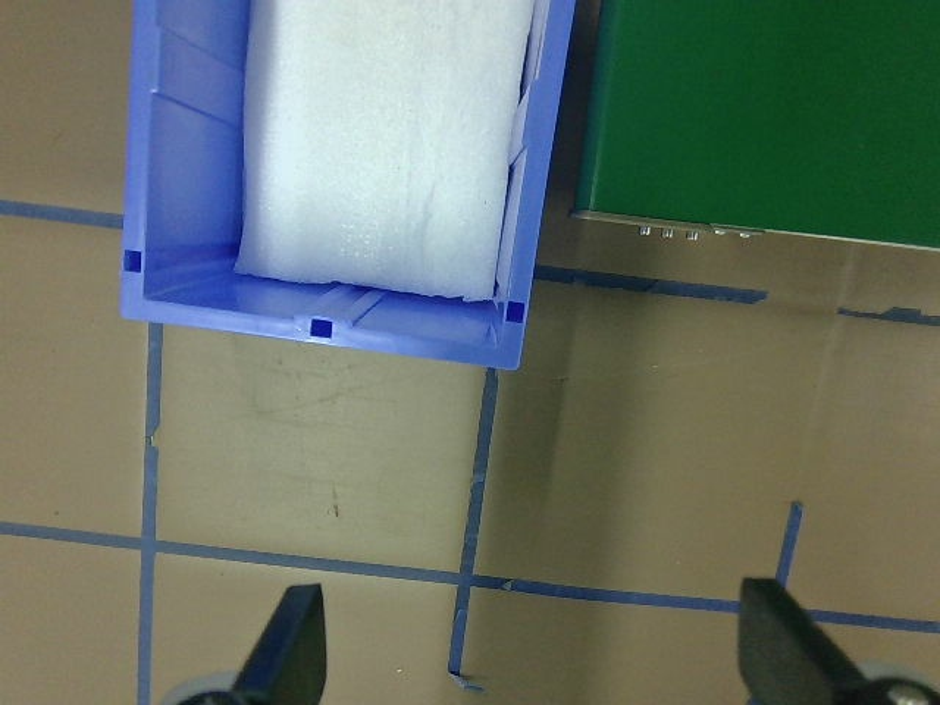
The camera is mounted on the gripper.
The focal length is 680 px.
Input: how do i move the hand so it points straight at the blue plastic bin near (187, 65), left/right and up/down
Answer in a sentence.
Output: Adjust 0.16 m left and 0.18 m up.
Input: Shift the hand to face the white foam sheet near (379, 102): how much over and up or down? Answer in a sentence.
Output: Slide 0.07 m left and 0.18 m up.
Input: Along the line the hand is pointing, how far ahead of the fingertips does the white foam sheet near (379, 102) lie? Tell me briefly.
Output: 0.28 m from the fingertips.
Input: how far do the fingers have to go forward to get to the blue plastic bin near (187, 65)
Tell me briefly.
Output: 0.20 m forward.
